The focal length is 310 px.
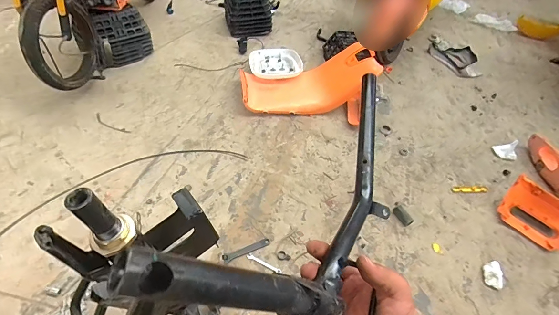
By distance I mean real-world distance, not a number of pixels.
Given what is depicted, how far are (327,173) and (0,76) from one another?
1.559m

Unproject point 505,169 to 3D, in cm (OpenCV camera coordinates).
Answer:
(94.3, 4.9, 128.6)

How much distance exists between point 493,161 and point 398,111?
45.2 cm

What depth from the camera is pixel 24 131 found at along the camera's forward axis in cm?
121.1

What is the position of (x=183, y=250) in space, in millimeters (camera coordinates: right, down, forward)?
(-134, 129, 429)

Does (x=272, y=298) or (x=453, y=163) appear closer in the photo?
(x=272, y=298)

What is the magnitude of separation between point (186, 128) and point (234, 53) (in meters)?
0.622

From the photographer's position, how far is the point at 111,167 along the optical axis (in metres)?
1.139

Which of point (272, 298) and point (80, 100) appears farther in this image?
point (80, 100)

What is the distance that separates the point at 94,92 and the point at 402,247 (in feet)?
4.750

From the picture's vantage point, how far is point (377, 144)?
1368mm

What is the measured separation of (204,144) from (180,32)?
0.942 metres

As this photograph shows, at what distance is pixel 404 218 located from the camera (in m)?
1.097

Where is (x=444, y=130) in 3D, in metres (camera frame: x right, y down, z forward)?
(0.762, -0.126, 1.420)

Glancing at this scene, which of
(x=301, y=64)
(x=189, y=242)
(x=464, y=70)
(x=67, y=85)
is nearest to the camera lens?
(x=189, y=242)

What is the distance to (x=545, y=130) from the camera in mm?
1506

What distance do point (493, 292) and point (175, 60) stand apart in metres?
1.665

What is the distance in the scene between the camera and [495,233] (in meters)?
1.090

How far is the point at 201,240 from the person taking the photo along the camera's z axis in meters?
0.444

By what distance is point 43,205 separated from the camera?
3.379ft

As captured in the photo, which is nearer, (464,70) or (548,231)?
(548,231)

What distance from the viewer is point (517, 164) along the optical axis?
130.6 cm

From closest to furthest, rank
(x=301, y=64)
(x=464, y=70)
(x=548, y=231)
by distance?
(x=548, y=231)
(x=301, y=64)
(x=464, y=70)
